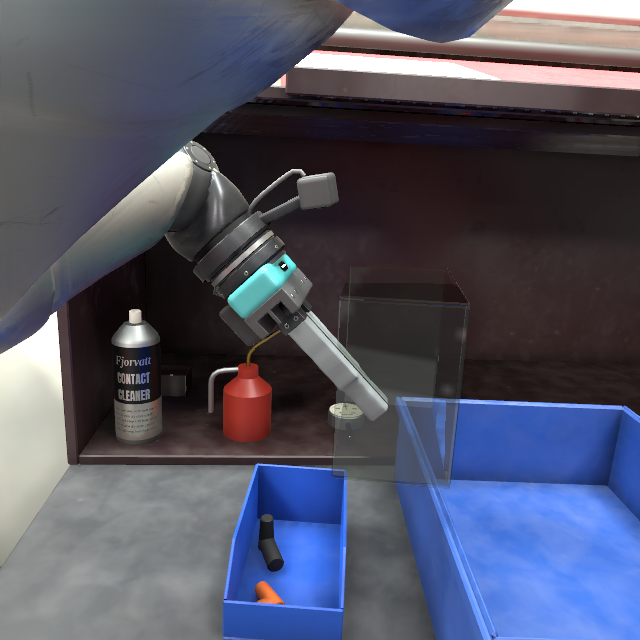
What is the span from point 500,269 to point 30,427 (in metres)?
1.112

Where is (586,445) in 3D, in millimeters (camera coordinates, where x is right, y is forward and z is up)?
(360, 766, -170)

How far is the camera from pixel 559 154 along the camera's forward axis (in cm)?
116.2

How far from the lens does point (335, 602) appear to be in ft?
1.799

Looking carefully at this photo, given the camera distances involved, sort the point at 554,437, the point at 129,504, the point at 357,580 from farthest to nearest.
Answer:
the point at 554,437
the point at 129,504
the point at 357,580

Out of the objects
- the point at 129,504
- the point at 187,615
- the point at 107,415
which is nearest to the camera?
the point at 187,615

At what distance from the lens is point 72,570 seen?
57.7 centimetres

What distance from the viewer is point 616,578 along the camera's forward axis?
0.599m

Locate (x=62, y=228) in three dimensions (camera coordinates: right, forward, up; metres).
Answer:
(-0.035, 0.077, 0.012)

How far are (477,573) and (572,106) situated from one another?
20.94 inches

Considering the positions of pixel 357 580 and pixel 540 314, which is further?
pixel 540 314

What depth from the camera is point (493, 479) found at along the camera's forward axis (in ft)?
2.552

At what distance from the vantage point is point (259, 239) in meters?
0.417

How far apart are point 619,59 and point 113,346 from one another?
1.129 meters

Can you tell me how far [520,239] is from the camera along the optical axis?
1202 millimetres

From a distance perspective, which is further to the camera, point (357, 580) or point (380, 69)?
point (380, 69)

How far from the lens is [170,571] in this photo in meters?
0.583

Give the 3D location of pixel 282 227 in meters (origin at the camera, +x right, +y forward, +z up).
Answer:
(-0.076, 1.154, 0.188)

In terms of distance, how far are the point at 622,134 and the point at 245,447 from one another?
25.68 inches

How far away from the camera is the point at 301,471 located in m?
0.653

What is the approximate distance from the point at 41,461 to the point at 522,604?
3.759 ft

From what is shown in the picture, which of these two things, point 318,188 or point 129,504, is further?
point 129,504

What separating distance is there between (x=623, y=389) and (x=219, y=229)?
39.56 inches
